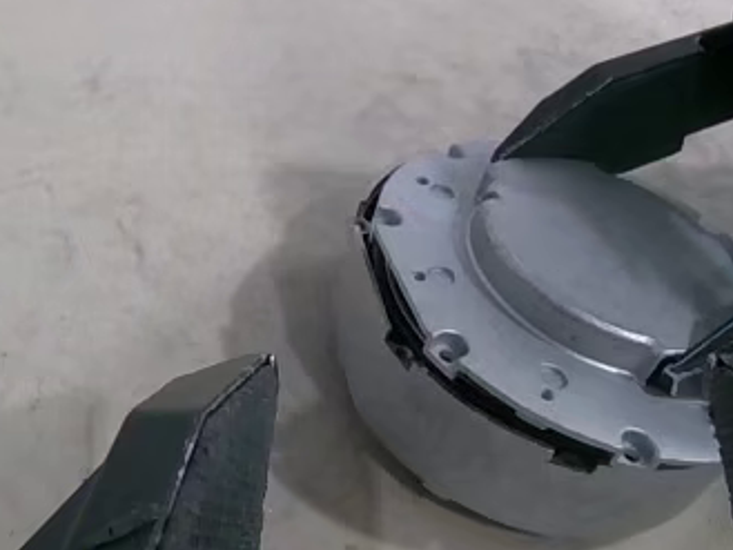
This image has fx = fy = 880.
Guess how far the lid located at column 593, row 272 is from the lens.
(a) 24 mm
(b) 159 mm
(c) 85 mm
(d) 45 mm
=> b
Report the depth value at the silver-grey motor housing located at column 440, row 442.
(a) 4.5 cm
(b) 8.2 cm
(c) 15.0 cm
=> c
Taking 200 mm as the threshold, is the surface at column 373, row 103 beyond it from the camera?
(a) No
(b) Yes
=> b
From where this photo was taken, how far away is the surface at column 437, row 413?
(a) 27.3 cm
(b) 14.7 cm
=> b
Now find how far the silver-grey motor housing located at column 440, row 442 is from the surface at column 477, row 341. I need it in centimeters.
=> 1.9 cm
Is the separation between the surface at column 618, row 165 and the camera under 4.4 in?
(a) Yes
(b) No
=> b
